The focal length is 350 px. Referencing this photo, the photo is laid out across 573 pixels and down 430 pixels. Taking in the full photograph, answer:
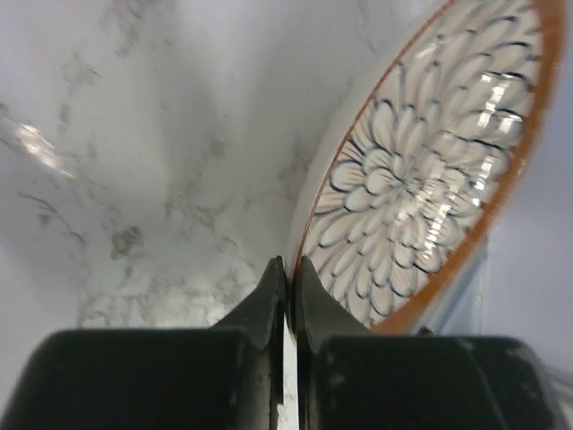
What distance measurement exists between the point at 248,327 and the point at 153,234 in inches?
2.80

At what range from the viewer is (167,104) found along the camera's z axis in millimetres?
122

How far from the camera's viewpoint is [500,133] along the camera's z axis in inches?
8.52

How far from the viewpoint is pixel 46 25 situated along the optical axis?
9.2 centimetres

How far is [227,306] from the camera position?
166 millimetres

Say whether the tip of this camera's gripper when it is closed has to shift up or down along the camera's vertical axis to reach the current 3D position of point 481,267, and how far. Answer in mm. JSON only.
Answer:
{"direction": "down", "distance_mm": 60}

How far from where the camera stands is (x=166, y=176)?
0.419 feet

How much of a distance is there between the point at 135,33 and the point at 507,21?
0.172 metres

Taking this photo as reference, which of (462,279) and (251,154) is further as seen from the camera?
(462,279)

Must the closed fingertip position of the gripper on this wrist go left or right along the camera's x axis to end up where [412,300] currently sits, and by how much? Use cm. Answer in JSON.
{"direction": "right", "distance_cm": 8.3}

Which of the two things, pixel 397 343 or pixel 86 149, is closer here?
pixel 397 343

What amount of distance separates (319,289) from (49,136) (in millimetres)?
88

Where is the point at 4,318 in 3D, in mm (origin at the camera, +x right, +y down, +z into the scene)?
(-84, 30, 101)

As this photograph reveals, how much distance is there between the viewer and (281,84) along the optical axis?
157mm

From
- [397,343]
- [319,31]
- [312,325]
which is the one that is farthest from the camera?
[319,31]

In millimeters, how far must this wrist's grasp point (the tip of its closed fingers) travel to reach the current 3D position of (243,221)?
28

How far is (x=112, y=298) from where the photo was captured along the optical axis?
124mm

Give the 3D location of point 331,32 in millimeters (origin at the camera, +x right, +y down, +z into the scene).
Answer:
(20, -91, 173)

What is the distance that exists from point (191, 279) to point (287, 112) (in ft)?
0.286

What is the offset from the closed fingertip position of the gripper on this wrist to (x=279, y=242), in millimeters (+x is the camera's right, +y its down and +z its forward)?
(-5, -5, 33)

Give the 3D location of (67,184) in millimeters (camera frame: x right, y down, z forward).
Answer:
(-68, -10, 105)

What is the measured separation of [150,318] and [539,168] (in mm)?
469

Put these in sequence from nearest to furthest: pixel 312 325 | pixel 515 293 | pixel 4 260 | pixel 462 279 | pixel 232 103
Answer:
1. pixel 312 325
2. pixel 4 260
3. pixel 232 103
4. pixel 462 279
5. pixel 515 293

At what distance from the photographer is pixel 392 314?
0.749 ft

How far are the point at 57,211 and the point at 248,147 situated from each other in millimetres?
76

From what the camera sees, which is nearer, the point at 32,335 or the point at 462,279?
the point at 32,335

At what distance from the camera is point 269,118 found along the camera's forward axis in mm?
157
